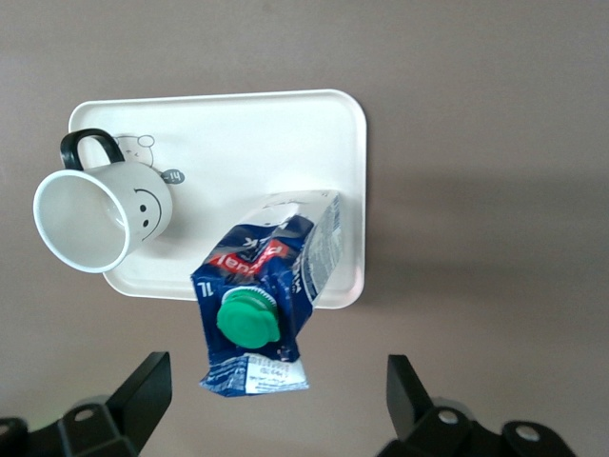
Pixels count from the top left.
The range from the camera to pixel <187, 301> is 437 millimeters.
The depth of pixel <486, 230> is 349 millimeters.
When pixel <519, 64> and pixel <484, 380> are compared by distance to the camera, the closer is pixel <519, 64>.
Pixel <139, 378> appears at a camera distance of 127 millimeters.
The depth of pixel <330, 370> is 431 millimeters.
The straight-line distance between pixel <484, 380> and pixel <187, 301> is 347 millimeters.
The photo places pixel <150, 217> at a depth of 353 millimeters.
